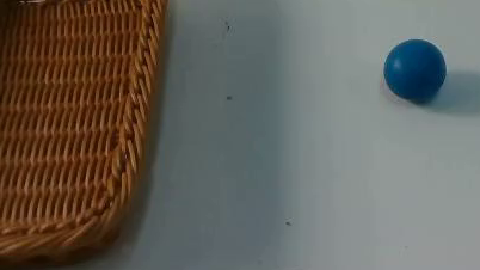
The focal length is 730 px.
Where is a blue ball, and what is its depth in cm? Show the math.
Pixel: (414, 65)
Edges: (397, 95), (432, 44)
Apparent size = √((432 - 397)² + (95 - 44)²) = 62 px
Actual size ≈ 4.4 cm
Distance from the camera = focal length · actual size / apparent size = 730 · 4.4 / 62 = 51.8 cm
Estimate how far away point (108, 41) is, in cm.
56.7
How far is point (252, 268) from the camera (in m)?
0.45
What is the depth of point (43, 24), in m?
0.58
